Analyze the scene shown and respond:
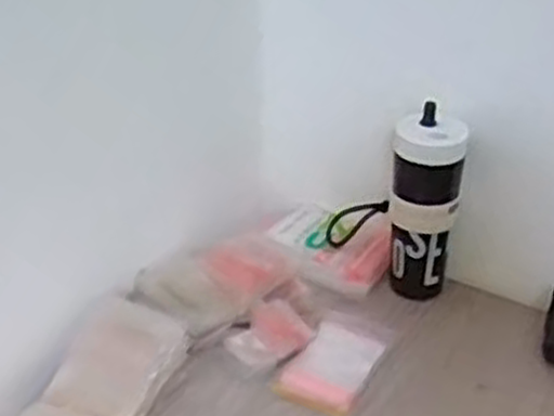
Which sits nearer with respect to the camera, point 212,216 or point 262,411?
point 262,411

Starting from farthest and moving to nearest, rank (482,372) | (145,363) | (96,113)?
1. (96,113)
2. (482,372)
3. (145,363)

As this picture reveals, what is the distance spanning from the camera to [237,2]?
1.12 m

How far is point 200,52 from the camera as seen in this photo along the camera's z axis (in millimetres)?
1188

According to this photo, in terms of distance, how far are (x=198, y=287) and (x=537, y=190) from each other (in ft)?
1.36

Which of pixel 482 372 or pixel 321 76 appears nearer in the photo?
pixel 482 372

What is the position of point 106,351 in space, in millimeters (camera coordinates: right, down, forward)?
(-180, 151, 901)

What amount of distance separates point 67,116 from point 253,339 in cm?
47.7

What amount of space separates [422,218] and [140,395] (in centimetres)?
39.2

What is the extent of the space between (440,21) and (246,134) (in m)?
0.39

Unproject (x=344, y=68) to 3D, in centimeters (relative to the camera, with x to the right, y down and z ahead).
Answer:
(8.7, -17.9, 111.0)

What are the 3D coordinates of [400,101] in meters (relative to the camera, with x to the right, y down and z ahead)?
(0.156, -0.134, 1.088)

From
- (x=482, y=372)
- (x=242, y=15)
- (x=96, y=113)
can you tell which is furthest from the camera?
(x=96, y=113)

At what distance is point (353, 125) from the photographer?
117.4cm

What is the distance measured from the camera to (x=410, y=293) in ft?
3.65

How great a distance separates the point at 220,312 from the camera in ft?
3.29

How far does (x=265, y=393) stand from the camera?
3.115 feet

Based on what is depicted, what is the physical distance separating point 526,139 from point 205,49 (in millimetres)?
456

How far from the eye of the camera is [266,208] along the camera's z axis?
1309 mm

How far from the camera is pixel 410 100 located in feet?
3.53

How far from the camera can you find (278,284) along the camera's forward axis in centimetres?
104.7

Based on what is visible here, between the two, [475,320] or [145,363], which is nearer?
[145,363]

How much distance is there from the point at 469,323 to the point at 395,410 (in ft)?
0.64
